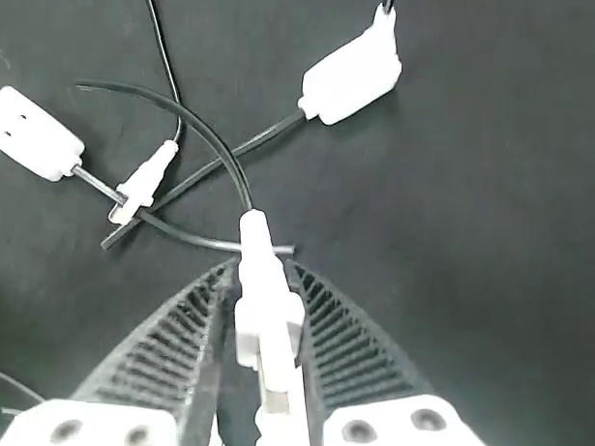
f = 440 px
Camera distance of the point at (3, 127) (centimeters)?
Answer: 22.7 cm
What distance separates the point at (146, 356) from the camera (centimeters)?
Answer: 9.2 cm
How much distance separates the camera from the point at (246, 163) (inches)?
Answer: 9.7 in
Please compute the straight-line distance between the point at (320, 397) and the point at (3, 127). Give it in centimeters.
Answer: 22.9 cm
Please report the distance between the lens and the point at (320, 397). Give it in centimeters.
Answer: 8.4 cm
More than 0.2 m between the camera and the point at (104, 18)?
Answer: yes
